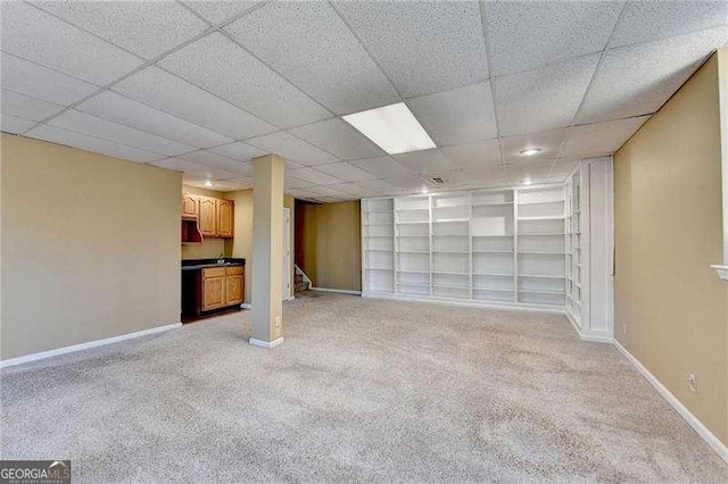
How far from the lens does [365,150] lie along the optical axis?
375cm

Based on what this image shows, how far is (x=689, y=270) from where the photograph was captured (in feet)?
7.17

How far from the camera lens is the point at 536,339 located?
4113mm

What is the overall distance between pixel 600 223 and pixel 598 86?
2.44 m

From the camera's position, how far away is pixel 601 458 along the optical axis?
1.80m

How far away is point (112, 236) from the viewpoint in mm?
4062

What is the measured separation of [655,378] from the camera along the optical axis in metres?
2.70

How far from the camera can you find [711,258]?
6.40ft

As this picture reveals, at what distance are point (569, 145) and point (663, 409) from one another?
2.71 m

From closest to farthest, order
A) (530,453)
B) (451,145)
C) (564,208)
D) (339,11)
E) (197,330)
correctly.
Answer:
(339,11)
(530,453)
(451,145)
(197,330)
(564,208)

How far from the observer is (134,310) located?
4.28 m

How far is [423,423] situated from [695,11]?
2.84 meters

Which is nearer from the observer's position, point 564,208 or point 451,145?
point 451,145

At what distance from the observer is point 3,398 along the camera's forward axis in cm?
253

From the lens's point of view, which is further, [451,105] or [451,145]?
[451,145]

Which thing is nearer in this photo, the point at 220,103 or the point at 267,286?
the point at 220,103

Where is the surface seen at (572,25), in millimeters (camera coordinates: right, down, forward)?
(1126, -1169, 1633)

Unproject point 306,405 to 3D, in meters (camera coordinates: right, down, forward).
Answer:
(-0.46, 1.31, 2.42)

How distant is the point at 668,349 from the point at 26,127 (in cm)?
628

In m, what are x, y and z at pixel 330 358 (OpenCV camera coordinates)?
(-0.38, 1.32, 3.43)

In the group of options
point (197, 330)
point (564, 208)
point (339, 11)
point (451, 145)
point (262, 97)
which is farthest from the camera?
point (564, 208)

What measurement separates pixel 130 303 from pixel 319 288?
4.82m

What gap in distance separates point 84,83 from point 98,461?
8.33ft
